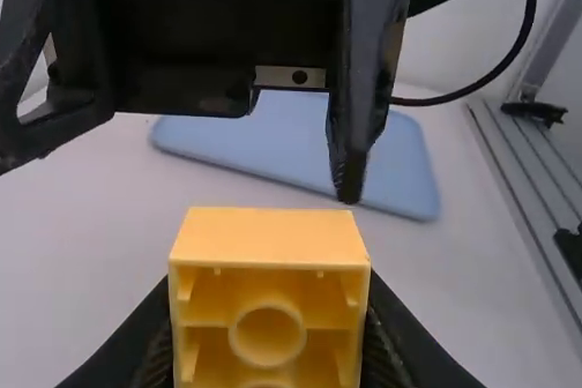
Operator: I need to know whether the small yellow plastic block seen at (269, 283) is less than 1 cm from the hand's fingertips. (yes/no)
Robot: no
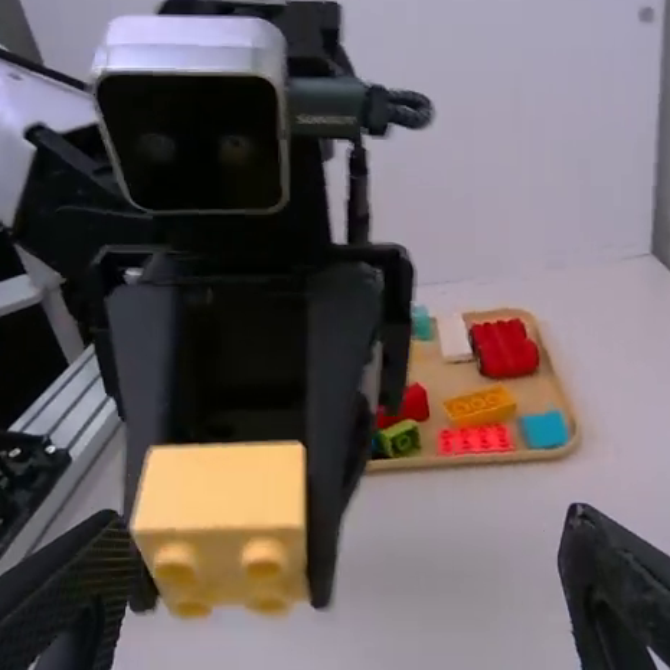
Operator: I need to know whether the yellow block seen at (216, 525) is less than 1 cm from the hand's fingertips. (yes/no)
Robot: no
